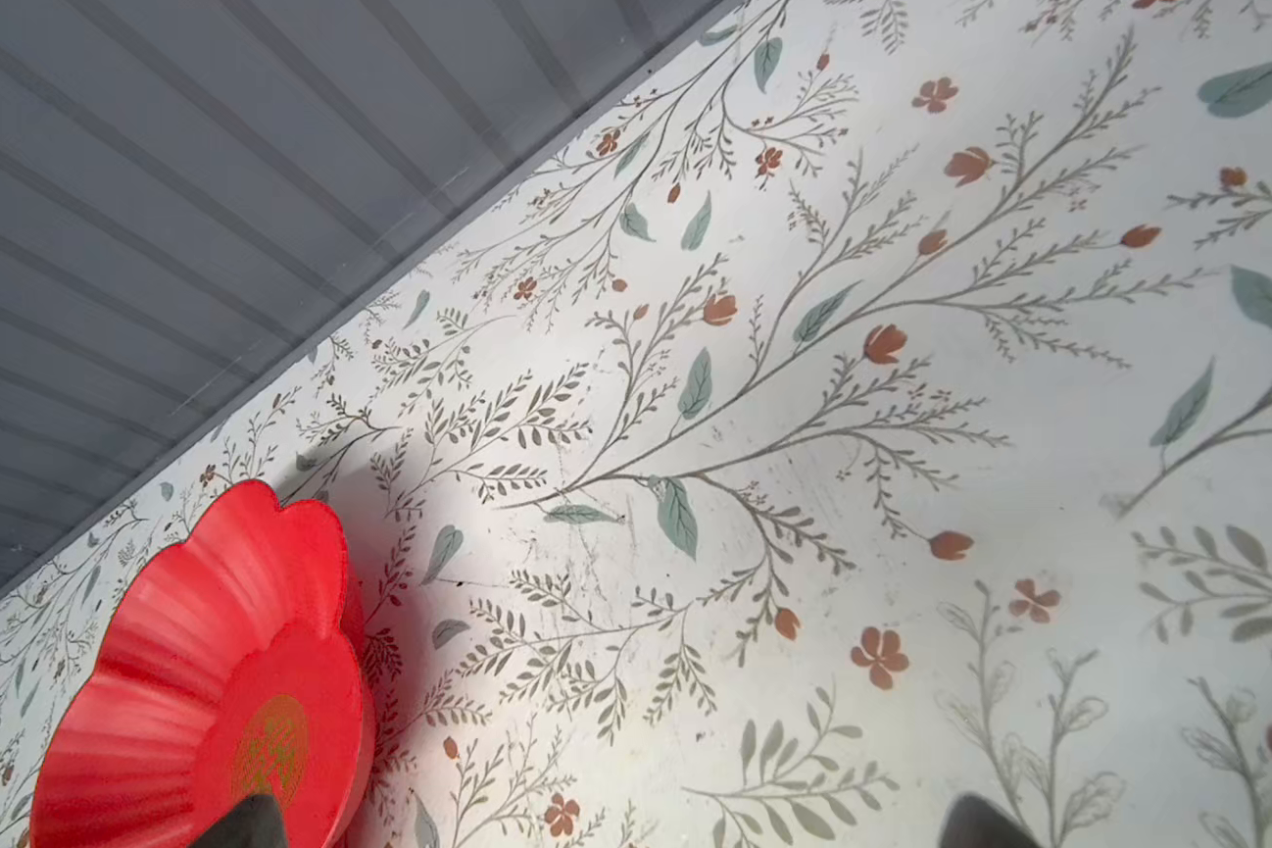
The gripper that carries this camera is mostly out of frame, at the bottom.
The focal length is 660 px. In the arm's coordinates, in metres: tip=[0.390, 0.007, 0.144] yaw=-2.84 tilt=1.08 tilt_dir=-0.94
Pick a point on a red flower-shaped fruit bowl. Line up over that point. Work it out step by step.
Red flower-shaped fruit bowl: at (197, 700)
Where the gripper would land: (843, 841)
Offset right in the picture ≈ -0.353 m
Offset up in the picture ≈ 0.072 m
Picture right, in the arm's axes = (cos(yaw), sin(yaw)) = (cos(-2.84), sin(-2.84)) = (-0.955, -0.297)
Picture up, in the arm's axes = (-sin(yaw), cos(yaw)) = (0.297, -0.955)
Move = offset right × picture right + offset up × picture up = -0.353 × (-0.955, -0.297) + 0.072 × (0.297, -0.955) = (0.358, 0.036) m
Goal = tip + move = (0.390, 0.007) + (0.358, 0.036) = (0.748, 0.043) m
Distance to move = √(0.358² + 0.036²) = 0.360 m
Lined up to begin with (within 0.02 m)? 0.360 ≥ 0.02, so no
